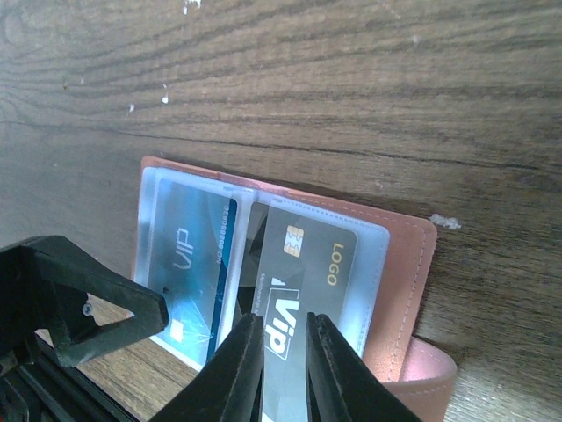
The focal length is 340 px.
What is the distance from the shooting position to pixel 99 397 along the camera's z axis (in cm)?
24.9

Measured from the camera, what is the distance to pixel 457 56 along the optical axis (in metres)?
0.110

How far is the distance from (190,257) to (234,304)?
0.034 metres

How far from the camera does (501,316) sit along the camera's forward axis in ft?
0.344

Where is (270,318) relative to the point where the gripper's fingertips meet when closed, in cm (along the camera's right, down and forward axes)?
(-0.5, 0.9, 4.4)

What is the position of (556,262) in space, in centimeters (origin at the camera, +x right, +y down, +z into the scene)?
(7.9, 1.5, 9.7)

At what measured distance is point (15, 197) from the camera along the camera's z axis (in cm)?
32.3

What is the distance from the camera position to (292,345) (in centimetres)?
13.2

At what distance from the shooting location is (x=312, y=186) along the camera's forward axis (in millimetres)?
142

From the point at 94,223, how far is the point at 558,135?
25.8 centimetres

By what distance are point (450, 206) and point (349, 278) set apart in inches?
1.61

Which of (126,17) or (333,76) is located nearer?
(333,76)

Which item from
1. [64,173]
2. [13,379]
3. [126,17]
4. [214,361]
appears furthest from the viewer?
[13,379]

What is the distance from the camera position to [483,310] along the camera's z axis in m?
0.108

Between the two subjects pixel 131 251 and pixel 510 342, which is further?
pixel 131 251

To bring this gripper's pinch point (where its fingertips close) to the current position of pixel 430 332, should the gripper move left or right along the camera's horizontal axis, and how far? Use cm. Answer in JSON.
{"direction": "right", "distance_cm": 5.0}

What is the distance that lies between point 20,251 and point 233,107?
4.84 inches

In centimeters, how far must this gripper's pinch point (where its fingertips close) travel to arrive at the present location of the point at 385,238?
4.3

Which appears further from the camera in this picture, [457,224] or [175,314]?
[175,314]

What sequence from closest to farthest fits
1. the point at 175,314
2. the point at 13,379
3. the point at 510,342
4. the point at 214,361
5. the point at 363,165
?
the point at 214,361 → the point at 510,342 → the point at 363,165 → the point at 175,314 → the point at 13,379

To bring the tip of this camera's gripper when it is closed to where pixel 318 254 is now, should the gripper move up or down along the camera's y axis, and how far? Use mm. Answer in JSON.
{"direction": "up", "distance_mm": 19}

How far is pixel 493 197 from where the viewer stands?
0.105 metres

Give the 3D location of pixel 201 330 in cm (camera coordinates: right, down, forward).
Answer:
(-3.7, 5.7, 16.3)

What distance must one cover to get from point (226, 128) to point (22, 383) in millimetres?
319

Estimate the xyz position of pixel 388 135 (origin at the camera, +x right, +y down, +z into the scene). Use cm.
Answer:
(3.9, -2.7, 12.3)

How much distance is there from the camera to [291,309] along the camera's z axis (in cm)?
13.3

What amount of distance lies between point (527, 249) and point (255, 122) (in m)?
0.114
